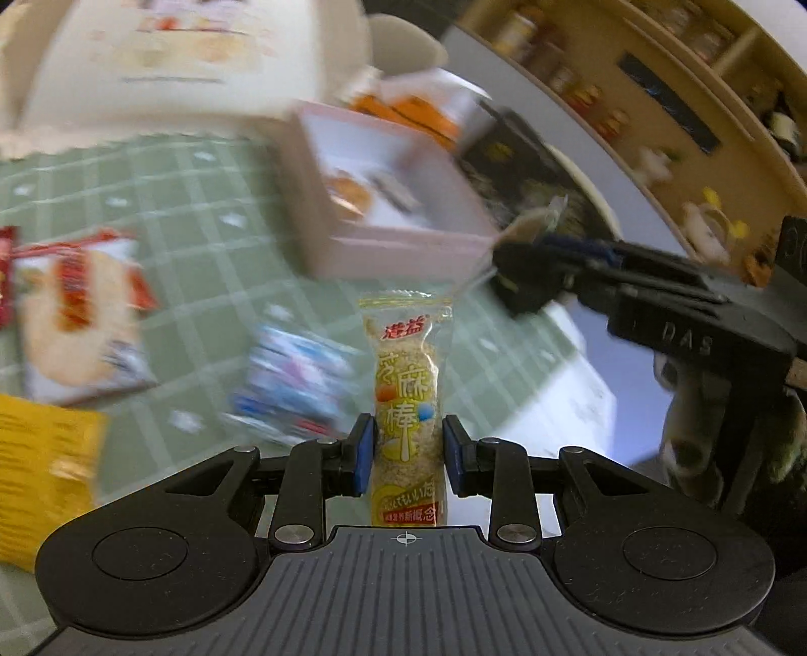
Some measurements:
The box @ <399, 248> to the yellow sesame-stick packet @ <407, 399>, how far? (Unit: cm)
About 20.2 centimeters apart.
open gripper how much for the blue-white packet @ <298, 384>? (Unit: cm)
The blue-white packet @ <298, 384>: about 7.5 centimeters.
